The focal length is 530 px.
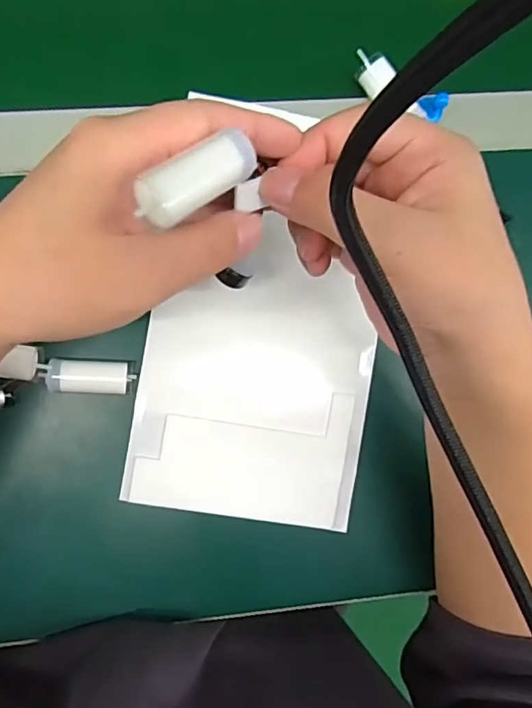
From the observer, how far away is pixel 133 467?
13.06 inches

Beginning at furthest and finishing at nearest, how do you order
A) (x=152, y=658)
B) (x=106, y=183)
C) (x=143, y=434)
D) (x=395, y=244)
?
(x=143, y=434) > (x=152, y=658) > (x=395, y=244) > (x=106, y=183)

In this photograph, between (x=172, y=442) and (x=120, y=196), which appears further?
(x=172, y=442)

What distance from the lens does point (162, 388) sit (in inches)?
13.27

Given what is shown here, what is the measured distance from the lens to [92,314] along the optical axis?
19.5 centimetres

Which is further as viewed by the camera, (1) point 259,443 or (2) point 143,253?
(1) point 259,443

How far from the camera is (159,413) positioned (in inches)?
13.18

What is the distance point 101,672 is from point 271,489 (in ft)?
0.48

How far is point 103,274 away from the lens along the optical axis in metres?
0.19

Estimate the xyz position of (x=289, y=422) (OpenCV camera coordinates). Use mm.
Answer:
(14, 46, 357)

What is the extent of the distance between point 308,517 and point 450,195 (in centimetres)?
22.3

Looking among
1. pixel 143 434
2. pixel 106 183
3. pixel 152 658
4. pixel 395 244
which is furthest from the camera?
pixel 143 434

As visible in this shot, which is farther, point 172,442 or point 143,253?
point 172,442

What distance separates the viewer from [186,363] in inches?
13.46

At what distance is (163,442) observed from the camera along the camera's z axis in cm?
33.5

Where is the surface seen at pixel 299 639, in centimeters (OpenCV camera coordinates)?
(1.9, 18.2, 34.2)

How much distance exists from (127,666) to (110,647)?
0.059 feet

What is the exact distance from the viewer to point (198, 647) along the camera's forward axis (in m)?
0.31

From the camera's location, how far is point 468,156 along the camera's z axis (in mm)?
239

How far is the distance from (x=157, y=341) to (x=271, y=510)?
0.14 meters

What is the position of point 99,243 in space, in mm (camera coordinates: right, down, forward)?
(-61, -40, 189)

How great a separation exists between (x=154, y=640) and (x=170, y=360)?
167 mm

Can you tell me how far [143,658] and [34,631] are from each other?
3.50 inches
